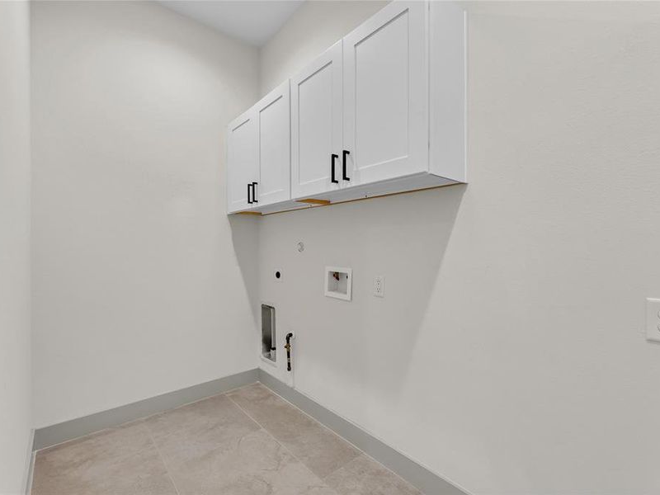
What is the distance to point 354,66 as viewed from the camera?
160 cm

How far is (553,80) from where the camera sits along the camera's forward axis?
4.09 feet

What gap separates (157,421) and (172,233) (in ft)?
4.35

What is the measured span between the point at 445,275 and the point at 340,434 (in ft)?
4.17

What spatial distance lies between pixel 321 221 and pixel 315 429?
137 centimetres

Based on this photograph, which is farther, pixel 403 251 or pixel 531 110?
pixel 403 251

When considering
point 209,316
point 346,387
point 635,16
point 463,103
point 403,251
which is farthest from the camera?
point 209,316

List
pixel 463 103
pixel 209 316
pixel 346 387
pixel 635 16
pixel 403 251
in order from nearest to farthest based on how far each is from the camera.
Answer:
pixel 635 16 < pixel 463 103 < pixel 403 251 < pixel 346 387 < pixel 209 316

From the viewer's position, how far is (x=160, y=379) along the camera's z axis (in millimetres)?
2469

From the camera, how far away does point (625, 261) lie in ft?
3.59

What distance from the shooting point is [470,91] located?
1.48 m

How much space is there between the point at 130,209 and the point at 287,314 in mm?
1350

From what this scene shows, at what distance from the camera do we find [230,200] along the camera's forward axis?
2.69m

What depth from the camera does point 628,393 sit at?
1.10m

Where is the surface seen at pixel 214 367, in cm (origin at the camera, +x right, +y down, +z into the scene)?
(-94, 97, 273)

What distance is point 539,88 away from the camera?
50.6 inches

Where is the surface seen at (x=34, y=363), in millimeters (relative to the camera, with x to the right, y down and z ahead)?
(-1778, 696, 1994)

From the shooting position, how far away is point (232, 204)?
2662 millimetres

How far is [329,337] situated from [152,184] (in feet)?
5.45

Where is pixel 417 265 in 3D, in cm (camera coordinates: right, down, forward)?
(43, 9, 170)

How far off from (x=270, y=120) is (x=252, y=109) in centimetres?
29

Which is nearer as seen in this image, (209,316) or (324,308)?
(324,308)
